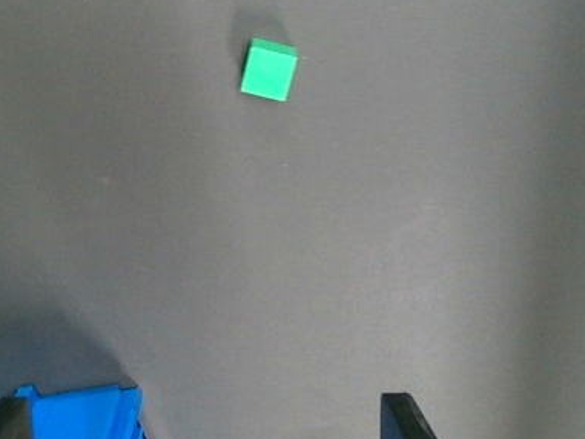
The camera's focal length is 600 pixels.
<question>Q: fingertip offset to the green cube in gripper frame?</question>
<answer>Move 28 millimeters to the right, 146 millimeters up and 318 millimeters forward.</answer>
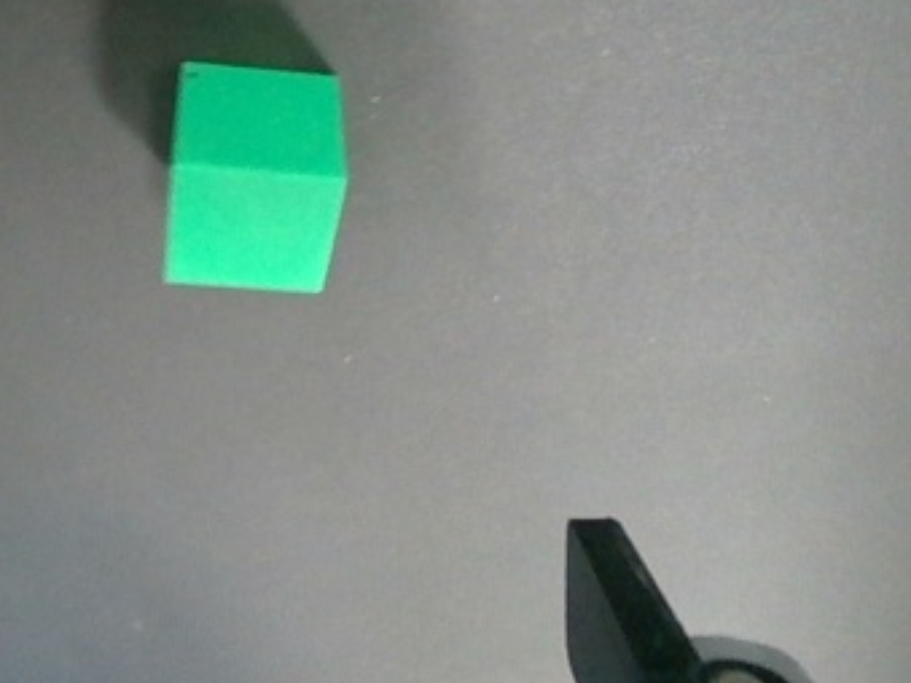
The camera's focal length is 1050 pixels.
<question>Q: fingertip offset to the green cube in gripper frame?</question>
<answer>Move 5 millimeters to the left, 71 millimeters up and 59 millimeters forward.</answer>
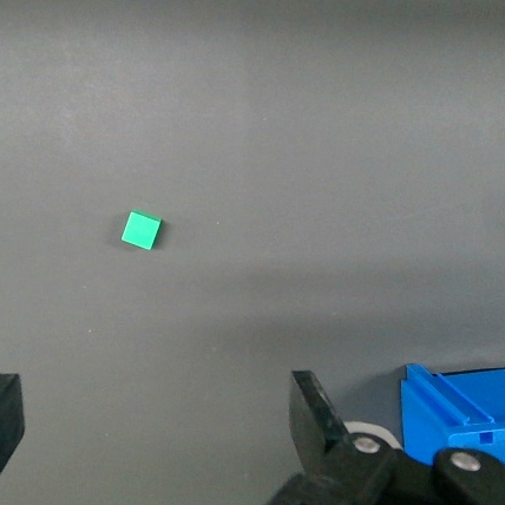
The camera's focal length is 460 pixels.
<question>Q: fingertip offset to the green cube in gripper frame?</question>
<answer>Move 43 millimeters to the left, 31 millimeters up and 384 millimeters forward.</answer>
